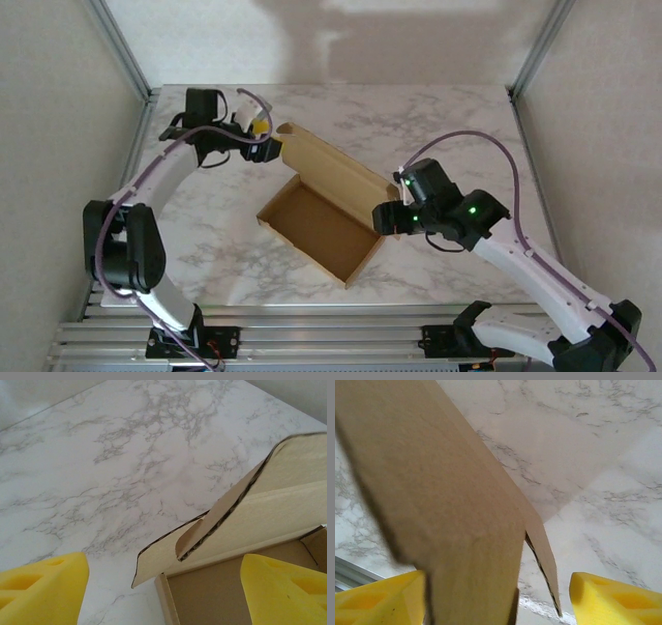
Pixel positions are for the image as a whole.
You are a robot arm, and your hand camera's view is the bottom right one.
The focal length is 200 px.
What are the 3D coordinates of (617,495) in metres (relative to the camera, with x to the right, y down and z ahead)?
(0.146, -0.011, 0.246)

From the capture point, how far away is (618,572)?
23.9 cm

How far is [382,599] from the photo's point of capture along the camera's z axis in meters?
0.067

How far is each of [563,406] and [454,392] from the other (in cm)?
17.0

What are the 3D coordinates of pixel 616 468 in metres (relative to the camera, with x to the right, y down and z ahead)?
(0.147, -0.044, 0.248)

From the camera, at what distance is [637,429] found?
9.66 inches

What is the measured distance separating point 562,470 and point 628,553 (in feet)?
0.421

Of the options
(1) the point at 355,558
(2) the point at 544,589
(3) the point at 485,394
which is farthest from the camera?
(1) the point at 355,558

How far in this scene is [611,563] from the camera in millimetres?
242

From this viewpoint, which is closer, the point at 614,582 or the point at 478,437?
the point at 614,582

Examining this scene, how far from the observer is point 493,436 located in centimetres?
29.4

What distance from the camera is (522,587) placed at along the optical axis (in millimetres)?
268

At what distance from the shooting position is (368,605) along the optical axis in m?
0.070

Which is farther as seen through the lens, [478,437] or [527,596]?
[478,437]

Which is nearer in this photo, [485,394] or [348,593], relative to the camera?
[348,593]

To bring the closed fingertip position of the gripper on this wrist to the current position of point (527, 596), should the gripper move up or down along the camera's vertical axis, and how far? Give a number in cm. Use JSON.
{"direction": "down", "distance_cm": 8.7}

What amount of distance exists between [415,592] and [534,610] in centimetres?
22.5

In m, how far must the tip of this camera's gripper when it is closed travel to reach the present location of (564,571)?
0.190

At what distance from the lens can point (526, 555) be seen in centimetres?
26.9

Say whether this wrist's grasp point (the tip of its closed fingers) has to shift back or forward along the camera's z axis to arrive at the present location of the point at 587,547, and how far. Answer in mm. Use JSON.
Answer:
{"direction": "forward", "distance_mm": 157}

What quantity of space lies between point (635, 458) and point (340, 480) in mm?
475

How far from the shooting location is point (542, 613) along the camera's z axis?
259 mm

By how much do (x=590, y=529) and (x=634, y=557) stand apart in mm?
57

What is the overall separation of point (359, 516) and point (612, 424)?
418 mm

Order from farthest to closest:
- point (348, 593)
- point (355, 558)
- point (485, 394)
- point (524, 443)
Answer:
point (355, 558), point (485, 394), point (524, 443), point (348, 593)

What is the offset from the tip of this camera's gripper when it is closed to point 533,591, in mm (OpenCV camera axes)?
(46, 80, 170)

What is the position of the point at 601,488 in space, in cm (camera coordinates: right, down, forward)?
(12.9, -2.0, 25.1)
